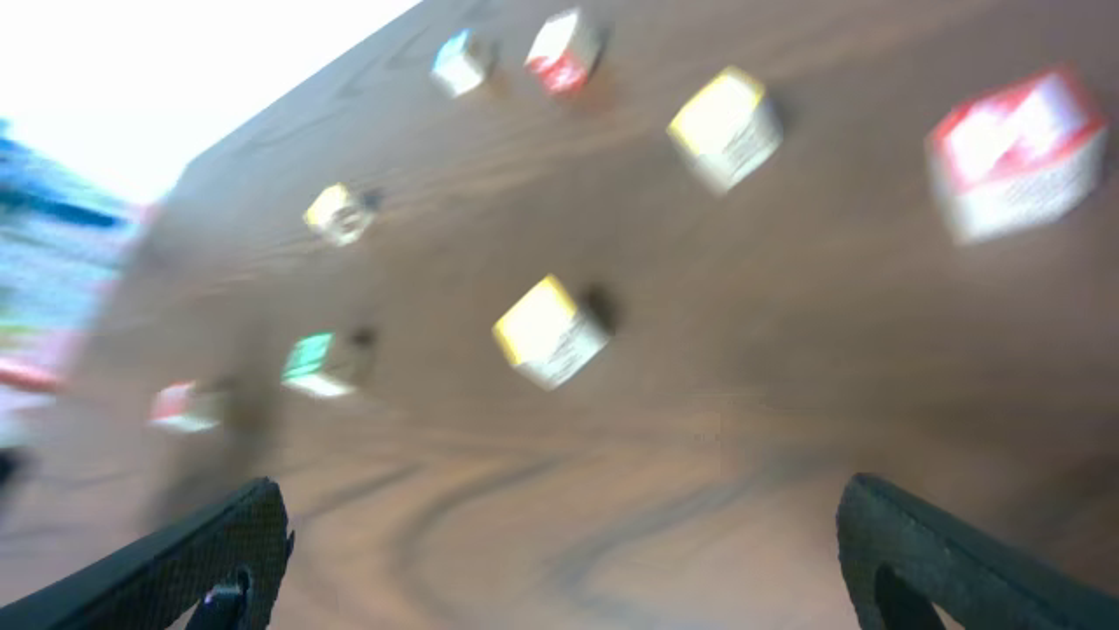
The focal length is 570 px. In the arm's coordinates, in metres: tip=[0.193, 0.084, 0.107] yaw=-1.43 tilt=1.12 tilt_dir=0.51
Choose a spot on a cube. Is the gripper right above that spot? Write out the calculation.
Cube: pixel (1016, 146)
Going straight down, the gripper lands at: (783, 591)
Offset right in the picture ~ 0.102 m
Offset up in the picture ~ 0.112 m
Picture right, in the arm's axes = (cos(yaw), sin(yaw)) = (cos(-1.43), sin(-1.43)) = (0.140, -0.990)
Picture up, in the arm's axes = (-sin(yaw), cos(yaw)) = (0.990, 0.140)
Move = offset right * picture right + offset up * picture up = 0.102 * (0.140, -0.990) + 0.112 * (0.990, 0.140) = (0.125, -0.085) m
Goal = tip + move = (0.193, 0.084) + (0.125, -0.085) = (0.318, -0.001) m
Distance to move = sqrt(0.125**2 + (-0.085)**2) = 0.151 m
Lined up (within 0.02 m)? 0.151 >= 0.02, so no
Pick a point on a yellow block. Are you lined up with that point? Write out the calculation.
Yellow block: pixel (530, 329)
Going straight down, the gripper lands at: (783, 591)
Offset right in the picture ~ -0.078 m
Offset up in the picture ~ 0.107 m
Picture right, in the arm's axes = (cos(yaw), sin(yaw)) = (cos(-1.43), sin(-1.43)) = (0.140, -0.990)
Picture up, in the arm's axes = (-sin(yaw), cos(yaw)) = (0.990, 0.140)
Move = offset right * picture right + offset up * picture up = -0.078 * (0.140, -0.990) + 0.107 * (0.990, 0.140) = (0.095, 0.092) m
Goal = tip + move = (0.193, 0.084) + (0.095, 0.092) = (0.288, 0.176) m
Distance to move = sqrt(0.095**2 + 0.092**2) = 0.132 m
Lined up (within 0.02 m)? 0.132 >= 0.02, so no
